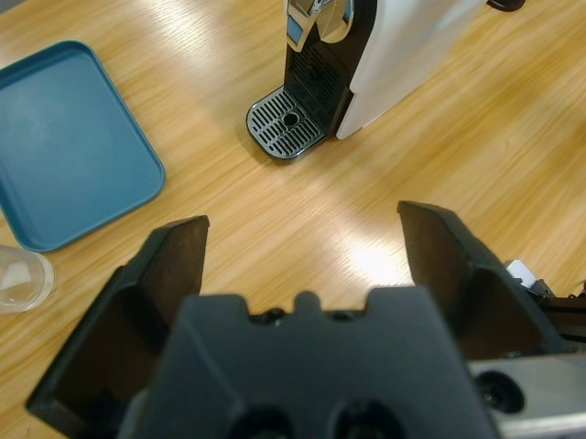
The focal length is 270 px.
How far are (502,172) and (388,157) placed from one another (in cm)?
17.5

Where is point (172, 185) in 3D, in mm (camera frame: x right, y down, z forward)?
(-152, -62, 325)

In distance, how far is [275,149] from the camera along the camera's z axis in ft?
1.082

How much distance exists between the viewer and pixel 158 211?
318 mm

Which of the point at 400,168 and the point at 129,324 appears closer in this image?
the point at 129,324

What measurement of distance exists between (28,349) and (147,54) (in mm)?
373

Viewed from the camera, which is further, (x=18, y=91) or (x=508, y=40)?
(x=508, y=40)

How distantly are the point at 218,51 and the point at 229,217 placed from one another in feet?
0.752

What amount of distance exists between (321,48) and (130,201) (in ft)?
0.857

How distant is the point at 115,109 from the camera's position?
0.330 meters

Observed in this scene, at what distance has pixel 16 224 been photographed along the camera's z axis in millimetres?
289

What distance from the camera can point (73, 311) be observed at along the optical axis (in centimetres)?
28.8

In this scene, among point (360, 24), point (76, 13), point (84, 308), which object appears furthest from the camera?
point (76, 13)

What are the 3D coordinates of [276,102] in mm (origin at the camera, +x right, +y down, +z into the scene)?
(-28, -166, 336)

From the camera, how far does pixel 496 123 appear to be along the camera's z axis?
40.8cm

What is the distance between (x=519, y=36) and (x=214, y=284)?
63.5 cm

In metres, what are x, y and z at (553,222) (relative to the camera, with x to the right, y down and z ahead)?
(0.371, -0.021, 0.390)

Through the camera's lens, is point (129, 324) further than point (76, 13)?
No

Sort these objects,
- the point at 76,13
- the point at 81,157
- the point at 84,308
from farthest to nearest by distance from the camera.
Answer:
the point at 76,13 > the point at 81,157 > the point at 84,308

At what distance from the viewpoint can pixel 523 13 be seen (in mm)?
461

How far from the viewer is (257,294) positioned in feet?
1.041

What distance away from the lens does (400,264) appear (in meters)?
0.347

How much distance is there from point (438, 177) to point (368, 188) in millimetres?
104
